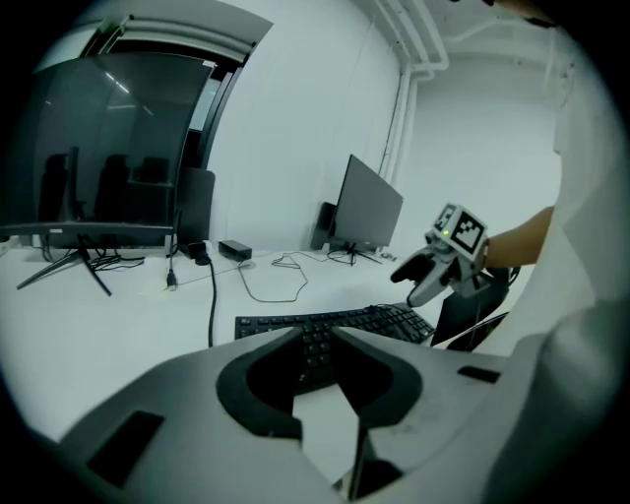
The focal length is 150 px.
Q: what depth is pixel [283, 284] at
In inches, please.
A: About 15.3 inches.
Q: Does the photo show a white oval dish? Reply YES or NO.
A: NO
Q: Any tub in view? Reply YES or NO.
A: NO
